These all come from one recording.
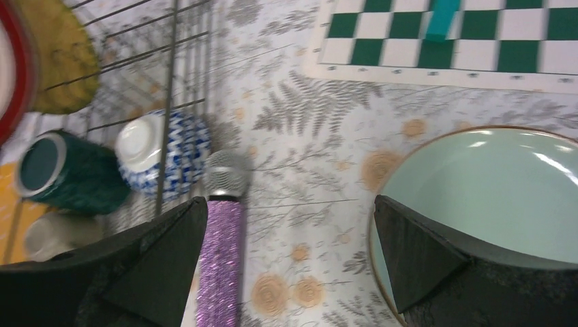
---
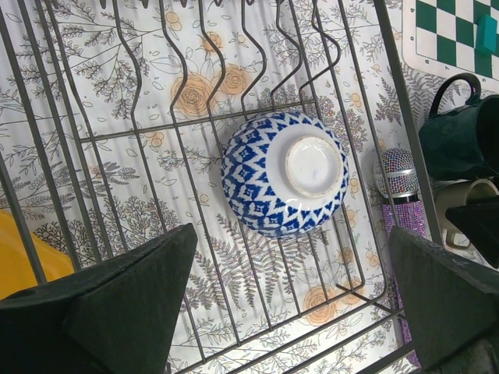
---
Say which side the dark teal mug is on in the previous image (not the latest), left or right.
left

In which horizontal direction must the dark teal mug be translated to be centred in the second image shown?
left

